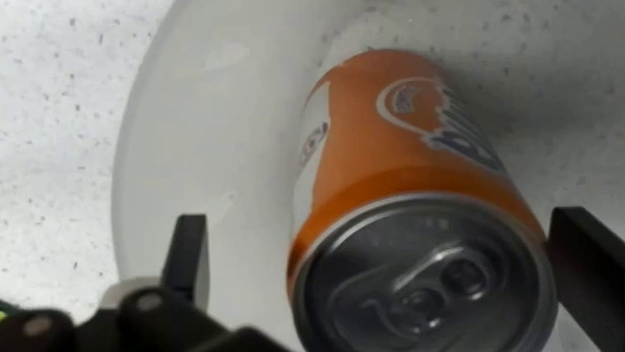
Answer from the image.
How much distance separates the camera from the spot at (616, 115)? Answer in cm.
23.0 centimeters.

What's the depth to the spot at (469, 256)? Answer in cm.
13.2 centimeters.

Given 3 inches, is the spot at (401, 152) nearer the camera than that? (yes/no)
No.

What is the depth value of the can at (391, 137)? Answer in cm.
14.9 centimeters.

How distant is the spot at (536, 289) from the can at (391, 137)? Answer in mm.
45 millimeters.

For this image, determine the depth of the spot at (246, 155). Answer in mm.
231 millimeters.

